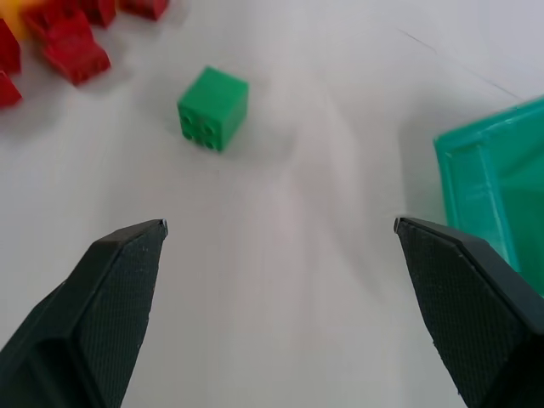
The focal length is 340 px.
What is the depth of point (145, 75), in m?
0.24
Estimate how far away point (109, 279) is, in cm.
6.6
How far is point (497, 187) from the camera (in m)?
0.19
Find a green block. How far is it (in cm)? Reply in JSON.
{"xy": [212, 108], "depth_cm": 19.9}
